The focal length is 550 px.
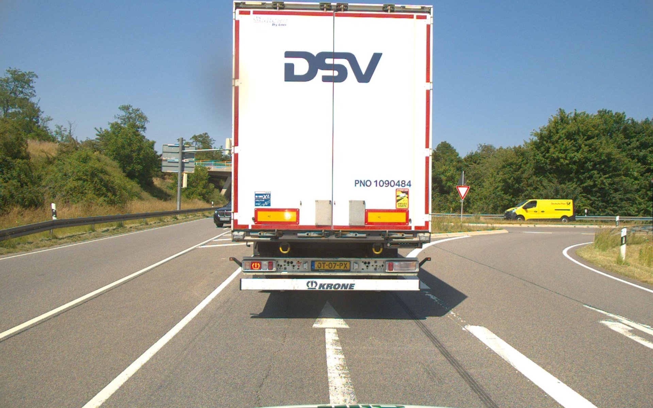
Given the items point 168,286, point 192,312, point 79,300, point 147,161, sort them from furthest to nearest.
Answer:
point 147,161
point 168,286
point 79,300
point 192,312

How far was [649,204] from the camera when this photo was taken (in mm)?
50679

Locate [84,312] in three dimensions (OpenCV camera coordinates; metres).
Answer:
(-3.40, 1.46, 7.54)

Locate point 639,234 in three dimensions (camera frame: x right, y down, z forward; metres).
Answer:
(14.91, 1.57, 26.64)

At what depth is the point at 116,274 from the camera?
444 inches

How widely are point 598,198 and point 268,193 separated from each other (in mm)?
50530

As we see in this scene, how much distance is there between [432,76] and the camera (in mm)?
7050

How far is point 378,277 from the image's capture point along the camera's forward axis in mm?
9382

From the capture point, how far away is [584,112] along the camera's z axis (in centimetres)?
5404

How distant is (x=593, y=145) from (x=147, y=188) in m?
53.7

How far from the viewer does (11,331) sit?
20.9 ft

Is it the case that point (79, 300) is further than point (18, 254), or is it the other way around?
point (18, 254)

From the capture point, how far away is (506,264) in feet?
47.4

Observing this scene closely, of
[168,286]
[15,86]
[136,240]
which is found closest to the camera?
[168,286]

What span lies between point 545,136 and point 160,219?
37422 mm

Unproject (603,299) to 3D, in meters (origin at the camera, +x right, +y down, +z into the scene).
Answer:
(4.58, 1.58, 9.26)

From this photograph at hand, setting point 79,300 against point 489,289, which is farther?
point 489,289

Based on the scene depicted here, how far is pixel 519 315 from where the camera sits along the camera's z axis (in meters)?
7.70

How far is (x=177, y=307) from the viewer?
312 inches

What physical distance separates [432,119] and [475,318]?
2.60m

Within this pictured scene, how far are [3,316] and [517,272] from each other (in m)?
10.2

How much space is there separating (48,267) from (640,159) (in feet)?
183

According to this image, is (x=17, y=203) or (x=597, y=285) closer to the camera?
(x=597, y=285)
